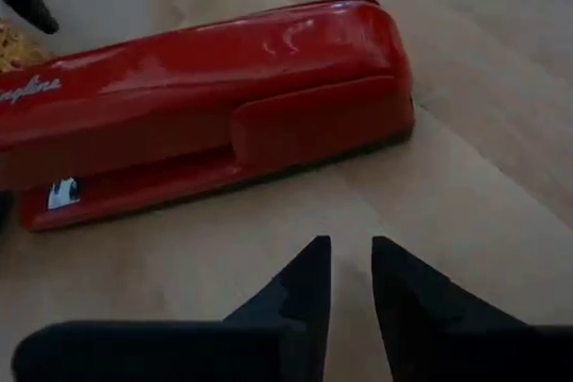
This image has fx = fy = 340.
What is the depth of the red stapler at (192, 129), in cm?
12.2
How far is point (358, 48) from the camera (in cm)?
10.8
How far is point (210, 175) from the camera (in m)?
0.136
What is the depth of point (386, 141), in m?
0.141
